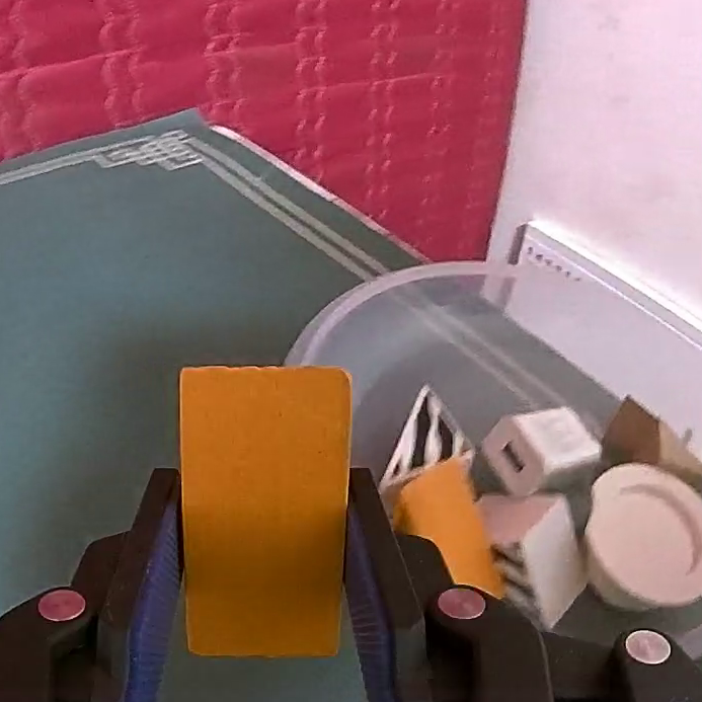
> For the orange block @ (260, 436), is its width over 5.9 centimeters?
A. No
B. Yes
A
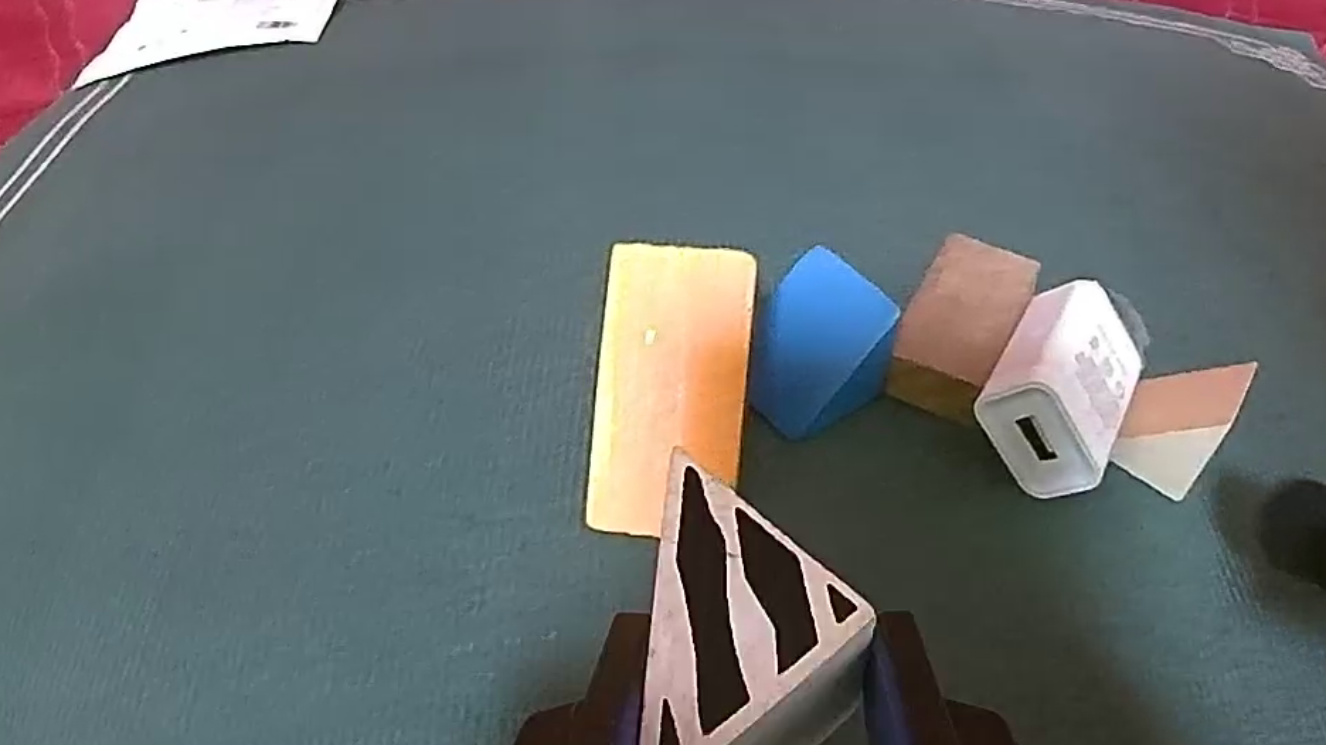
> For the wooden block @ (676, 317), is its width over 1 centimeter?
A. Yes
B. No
A
